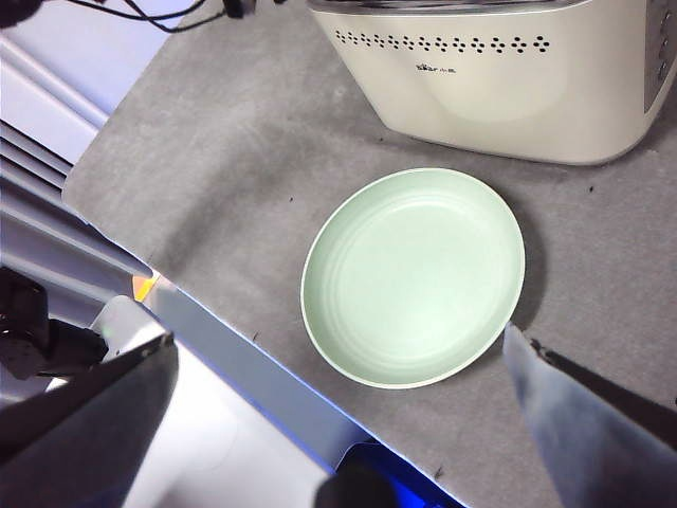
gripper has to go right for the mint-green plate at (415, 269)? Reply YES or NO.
YES
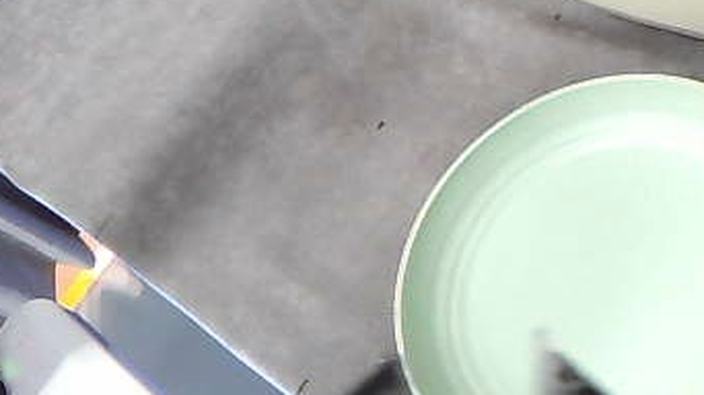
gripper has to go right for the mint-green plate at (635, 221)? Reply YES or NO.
YES
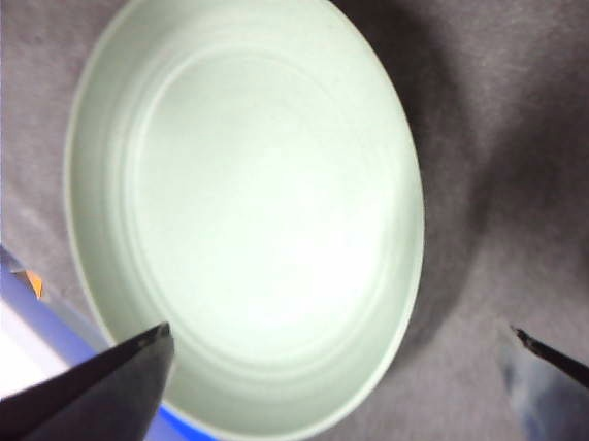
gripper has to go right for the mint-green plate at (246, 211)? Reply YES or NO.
NO
